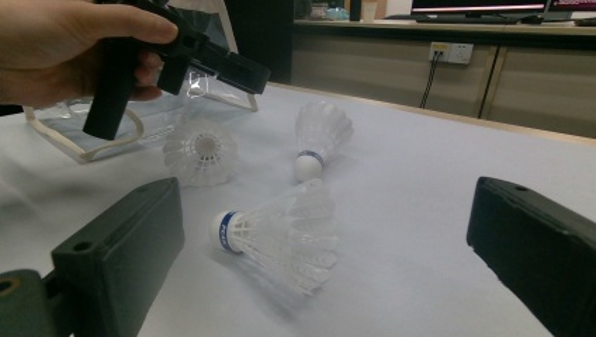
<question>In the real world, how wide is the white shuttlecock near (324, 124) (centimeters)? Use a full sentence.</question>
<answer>The physical width of the white shuttlecock near (324, 124) comes out to 5.0 cm.</answer>
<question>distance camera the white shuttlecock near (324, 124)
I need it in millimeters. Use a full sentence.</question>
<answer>The white shuttlecock near (324, 124) sits 293 mm from the camera.</answer>
